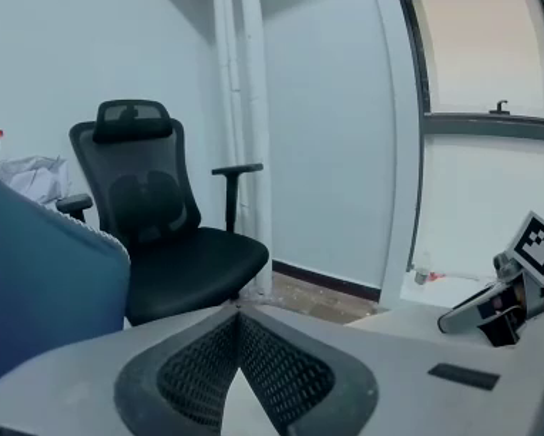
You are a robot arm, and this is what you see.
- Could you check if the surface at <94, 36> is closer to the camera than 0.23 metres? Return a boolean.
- False
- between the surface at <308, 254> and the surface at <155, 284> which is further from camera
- The surface at <308, 254>
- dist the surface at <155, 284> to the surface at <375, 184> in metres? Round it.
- 0.93 metres
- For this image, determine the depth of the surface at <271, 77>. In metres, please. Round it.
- 1.01 metres
